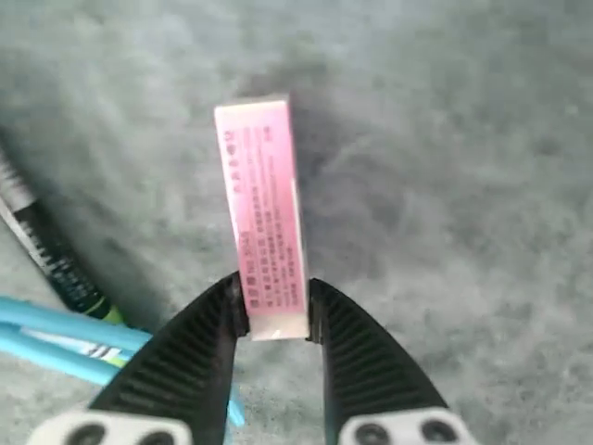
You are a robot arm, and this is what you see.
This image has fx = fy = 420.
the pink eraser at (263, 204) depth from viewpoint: 11cm
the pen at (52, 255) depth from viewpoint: 14cm
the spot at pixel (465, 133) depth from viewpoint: 11cm
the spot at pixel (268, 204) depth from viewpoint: 11cm
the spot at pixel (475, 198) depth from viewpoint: 12cm
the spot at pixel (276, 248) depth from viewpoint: 11cm
